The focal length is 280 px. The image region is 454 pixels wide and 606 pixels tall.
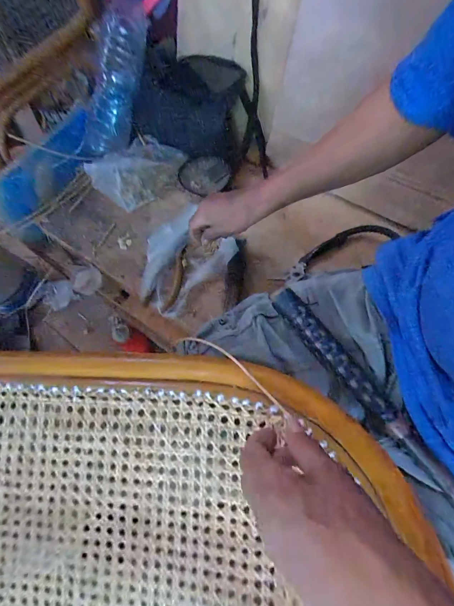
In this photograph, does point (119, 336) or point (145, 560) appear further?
point (119, 336)

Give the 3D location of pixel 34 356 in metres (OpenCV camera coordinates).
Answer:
(-0.218, 0.061, 0.318)

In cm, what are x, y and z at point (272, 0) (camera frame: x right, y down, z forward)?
(7.2, -48.0, 44.7)

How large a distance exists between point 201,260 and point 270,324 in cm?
21.0

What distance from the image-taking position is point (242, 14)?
0.575 meters

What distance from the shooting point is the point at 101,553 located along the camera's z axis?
0.960 ft

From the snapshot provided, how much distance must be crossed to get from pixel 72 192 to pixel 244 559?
0.615 meters

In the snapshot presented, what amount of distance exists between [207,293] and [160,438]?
23.8 centimetres

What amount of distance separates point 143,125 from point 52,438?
54.4cm

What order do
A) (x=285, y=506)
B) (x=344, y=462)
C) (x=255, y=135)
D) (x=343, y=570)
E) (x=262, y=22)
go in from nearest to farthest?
1. (x=343, y=570)
2. (x=285, y=506)
3. (x=344, y=462)
4. (x=262, y=22)
5. (x=255, y=135)

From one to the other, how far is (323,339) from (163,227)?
0.364 metres

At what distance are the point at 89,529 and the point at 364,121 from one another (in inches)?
20.95

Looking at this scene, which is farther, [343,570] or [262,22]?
[262,22]

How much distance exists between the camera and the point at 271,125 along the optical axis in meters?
0.546

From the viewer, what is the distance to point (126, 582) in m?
0.288

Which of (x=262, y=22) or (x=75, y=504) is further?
(x=262, y=22)

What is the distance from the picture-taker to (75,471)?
0.986ft

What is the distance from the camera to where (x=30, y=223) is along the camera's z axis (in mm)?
524

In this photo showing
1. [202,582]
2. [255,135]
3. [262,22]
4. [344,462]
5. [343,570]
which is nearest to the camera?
[343,570]

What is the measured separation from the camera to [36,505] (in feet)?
0.993

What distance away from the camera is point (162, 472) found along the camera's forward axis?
0.291 meters

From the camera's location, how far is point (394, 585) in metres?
0.134

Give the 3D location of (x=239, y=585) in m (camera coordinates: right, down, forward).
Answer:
(0.012, 0.270, 0.268)
